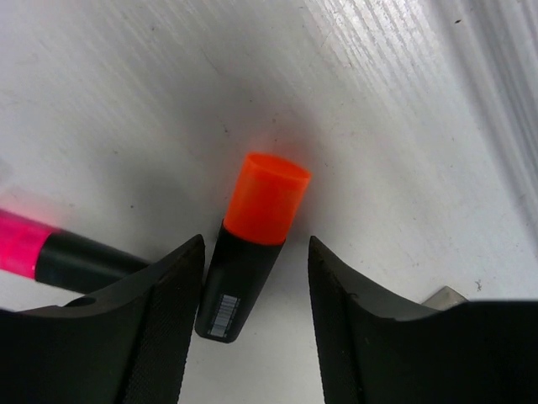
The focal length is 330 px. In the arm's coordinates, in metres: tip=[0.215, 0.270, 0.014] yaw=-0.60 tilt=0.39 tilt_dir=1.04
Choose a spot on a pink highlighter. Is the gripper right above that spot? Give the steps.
Pink highlighter: at (38, 252)
Spot straight below the gripper: (255, 243)
Gap right in the image ≈ -0.093 m
Gap up in the image ≈ 0.002 m
Image right, in the arm's axes = (cos(yaw), sin(yaw)) = (cos(-0.60), sin(-0.60)) = (0.825, -0.565)
Image up, in the arm's axes = (-sin(yaw), cos(yaw)) = (0.565, 0.825)
Move = gap right × image right + gap up × image up = -0.093 × (0.825, -0.565) + 0.002 × (0.565, 0.825) = (-0.076, 0.054) m
Target = tip + move = (0.215, 0.270) + (-0.076, 0.054) = (0.139, 0.324) m
Length of the move = √((-0.076)² + 0.054²) = 0.093 m
Lined up (within 0.02 m)? 0.093 ≥ 0.02, so no
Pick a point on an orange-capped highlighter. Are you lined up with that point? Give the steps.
Orange-capped highlighter: at (271, 184)
Spot straight below the gripper: (255, 243)
Gap right in the image ≈ 0.008 m
Gap up in the image ≈ 0.037 m
Image right, in the arm's axes = (cos(yaw), sin(yaw)) = (cos(-0.60), sin(-0.60)) = (0.825, -0.565)
Image up, in the arm's axes = (-sin(yaw), cos(yaw)) = (0.565, 0.825)
Move = gap right × image right + gap up × image up = 0.008 × (0.825, -0.565) + 0.037 × (0.565, 0.825) = (0.028, 0.026) m
Target = tip + move = (0.215, 0.270) + (0.028, 0.026) = (0.243, 0.296) m
Length of the move = √(0.028² + 0.026²) = 0.038 m
Lined up (within 0.02 m)? 0.038 ≥ 0.02, so no
